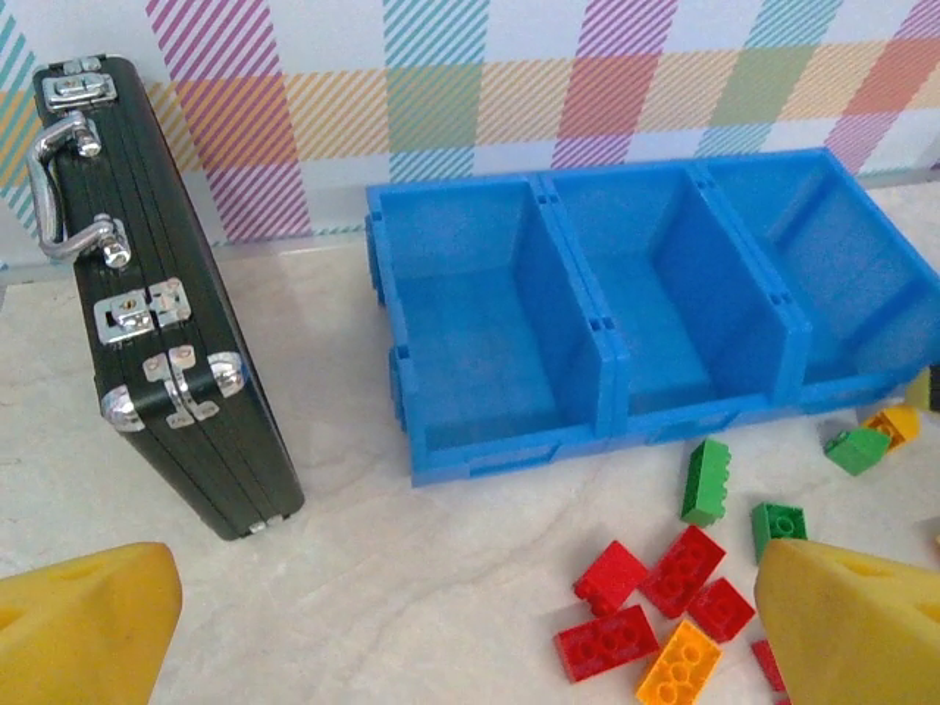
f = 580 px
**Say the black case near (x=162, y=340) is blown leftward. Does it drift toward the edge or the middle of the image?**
the edge

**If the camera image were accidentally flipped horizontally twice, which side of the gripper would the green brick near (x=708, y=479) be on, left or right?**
right

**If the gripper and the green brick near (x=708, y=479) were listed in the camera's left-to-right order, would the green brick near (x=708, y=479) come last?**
yes

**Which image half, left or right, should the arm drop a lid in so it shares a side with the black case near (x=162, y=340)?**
left

